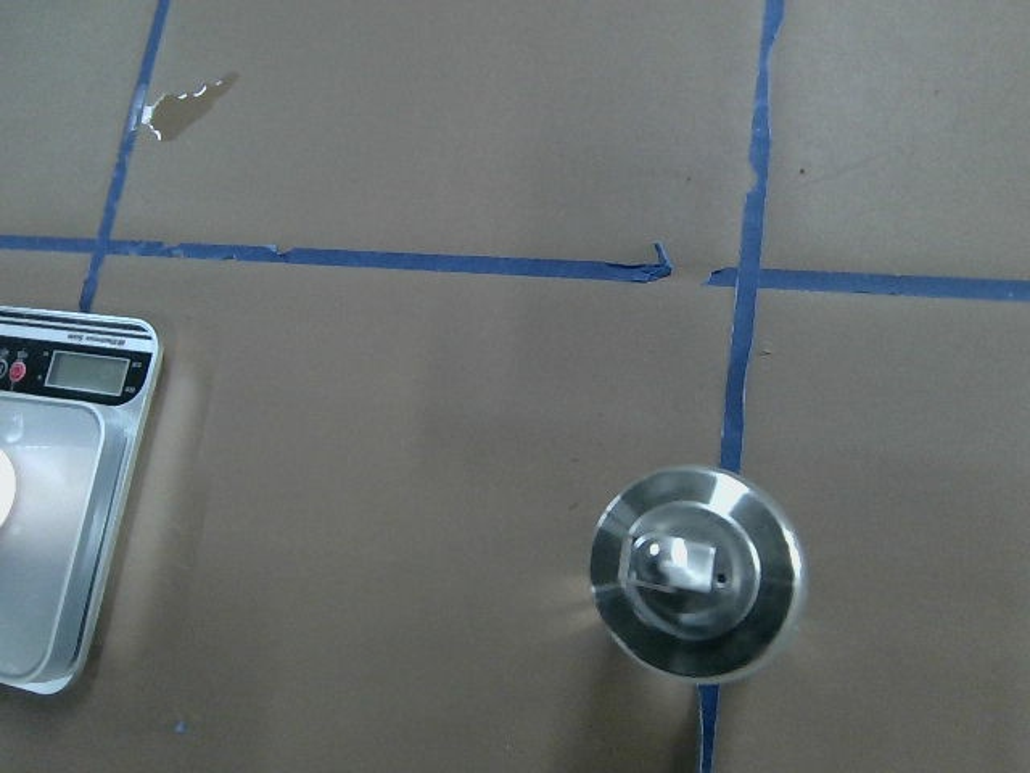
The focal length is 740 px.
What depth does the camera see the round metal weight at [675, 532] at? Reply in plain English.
18.4 centimetres or so.

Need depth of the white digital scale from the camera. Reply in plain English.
About 42.4 centimetres from the camera.

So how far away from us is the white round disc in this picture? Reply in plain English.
Somewhere near 40.0 centimetres.

